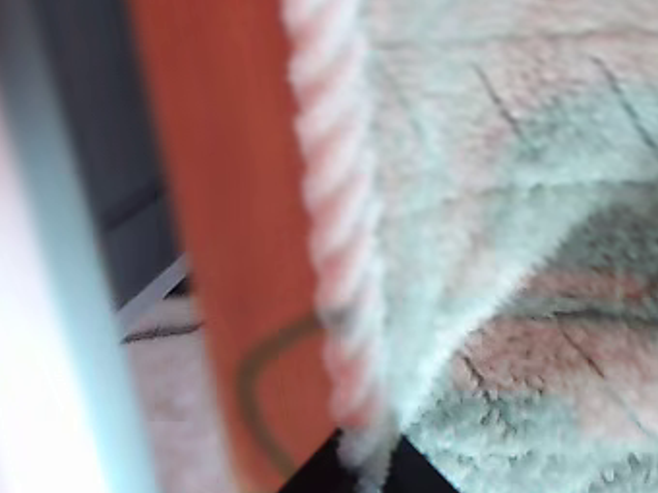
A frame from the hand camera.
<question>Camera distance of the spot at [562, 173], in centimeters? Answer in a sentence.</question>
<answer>The spot at [562, 173] is at a depth of 13cm.</answer>
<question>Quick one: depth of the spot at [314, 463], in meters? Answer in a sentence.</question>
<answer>The spot at [314, 463] is at a depth of 0.11m.</answer>
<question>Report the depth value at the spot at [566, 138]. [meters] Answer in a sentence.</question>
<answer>In camera coordinates, the spot at [566, 138] has a depth of 0.13m.</answer>
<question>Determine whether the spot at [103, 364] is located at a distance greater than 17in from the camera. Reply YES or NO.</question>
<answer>NO</answer>
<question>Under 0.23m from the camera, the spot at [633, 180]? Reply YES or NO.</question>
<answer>YES</answer>
